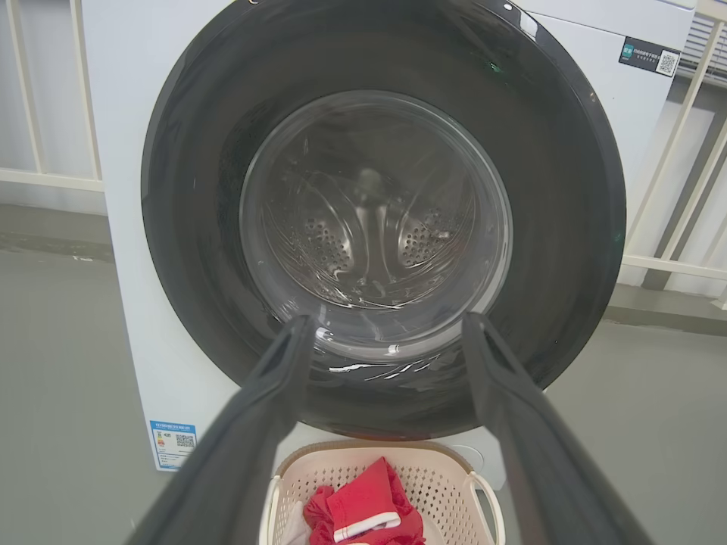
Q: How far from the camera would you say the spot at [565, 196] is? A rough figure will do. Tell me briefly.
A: Looks like 350mm.
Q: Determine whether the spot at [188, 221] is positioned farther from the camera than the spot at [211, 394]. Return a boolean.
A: false
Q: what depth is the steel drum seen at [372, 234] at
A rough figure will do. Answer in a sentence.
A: That's 483mm.
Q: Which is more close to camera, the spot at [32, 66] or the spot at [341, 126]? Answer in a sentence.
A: It's the spot at [341, 126].
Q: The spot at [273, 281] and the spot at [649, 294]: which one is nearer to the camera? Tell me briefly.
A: The spot at [273, 281].
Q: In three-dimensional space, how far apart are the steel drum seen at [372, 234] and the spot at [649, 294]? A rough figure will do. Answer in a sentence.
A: It's about 1599mm.
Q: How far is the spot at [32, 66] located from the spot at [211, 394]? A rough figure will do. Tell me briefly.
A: approx 1308mm
